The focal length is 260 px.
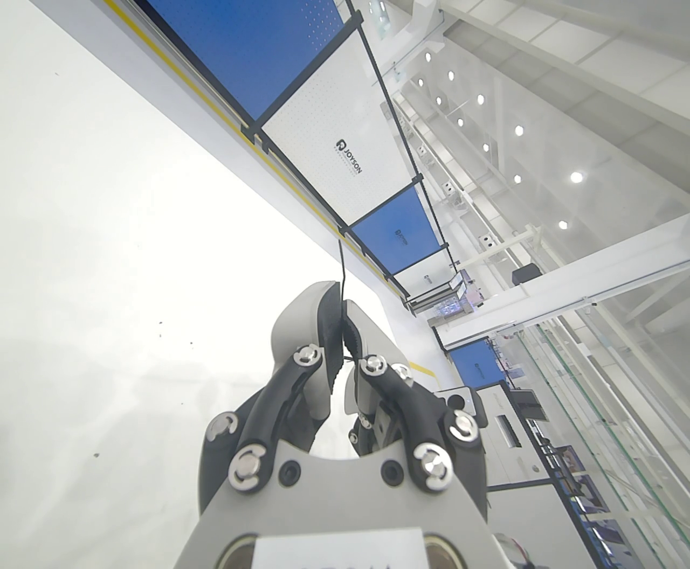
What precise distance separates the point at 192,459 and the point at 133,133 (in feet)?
1.088

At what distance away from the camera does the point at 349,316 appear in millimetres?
118

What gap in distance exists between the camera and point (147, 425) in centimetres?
16.1

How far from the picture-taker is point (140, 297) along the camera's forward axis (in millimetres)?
193

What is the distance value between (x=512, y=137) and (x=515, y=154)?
31.4 cm

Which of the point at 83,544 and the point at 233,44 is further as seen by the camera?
the point at 233,44

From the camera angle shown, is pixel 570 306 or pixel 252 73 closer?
pixel 252 73

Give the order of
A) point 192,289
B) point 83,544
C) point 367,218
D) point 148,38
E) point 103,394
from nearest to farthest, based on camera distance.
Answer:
point 83,544
point 103,394
point 192,289
point 148,38
point 367,218

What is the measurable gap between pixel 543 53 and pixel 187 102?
5006 mm

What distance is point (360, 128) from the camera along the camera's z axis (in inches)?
79.59

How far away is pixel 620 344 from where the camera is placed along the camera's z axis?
3887mm

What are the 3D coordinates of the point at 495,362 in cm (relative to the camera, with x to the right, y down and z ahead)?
(263.0, 104.6, 415.9)

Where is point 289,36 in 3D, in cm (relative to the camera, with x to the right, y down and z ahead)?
(-33.8, -166.6, 150.0)

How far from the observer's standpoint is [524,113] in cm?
408.6

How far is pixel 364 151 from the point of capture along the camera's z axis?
217.4cm

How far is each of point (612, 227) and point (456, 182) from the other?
2.932 metres

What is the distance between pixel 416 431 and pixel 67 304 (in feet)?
0.719

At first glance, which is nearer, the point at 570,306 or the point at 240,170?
the point at 240,170

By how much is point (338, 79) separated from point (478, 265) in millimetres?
4445

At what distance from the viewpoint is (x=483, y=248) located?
507.0cm

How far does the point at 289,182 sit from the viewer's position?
2.156 metres

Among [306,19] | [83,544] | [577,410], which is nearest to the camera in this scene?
[83,544]

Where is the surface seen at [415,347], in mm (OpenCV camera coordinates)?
(1038, 654, 3430)
